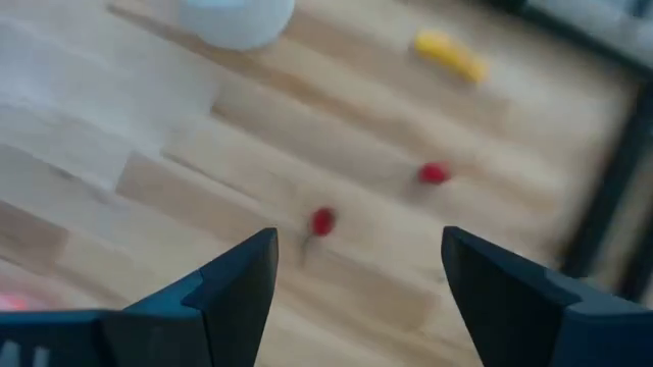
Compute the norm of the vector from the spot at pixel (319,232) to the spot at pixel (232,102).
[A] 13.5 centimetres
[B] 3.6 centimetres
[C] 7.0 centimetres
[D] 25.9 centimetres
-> A
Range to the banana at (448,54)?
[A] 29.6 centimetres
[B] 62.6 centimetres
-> A
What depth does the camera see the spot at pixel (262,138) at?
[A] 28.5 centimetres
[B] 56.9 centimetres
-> A
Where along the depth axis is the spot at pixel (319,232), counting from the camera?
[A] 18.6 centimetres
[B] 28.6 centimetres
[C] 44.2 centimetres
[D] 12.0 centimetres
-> B
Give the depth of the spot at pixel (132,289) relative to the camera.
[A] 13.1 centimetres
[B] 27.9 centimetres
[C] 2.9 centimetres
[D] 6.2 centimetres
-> B
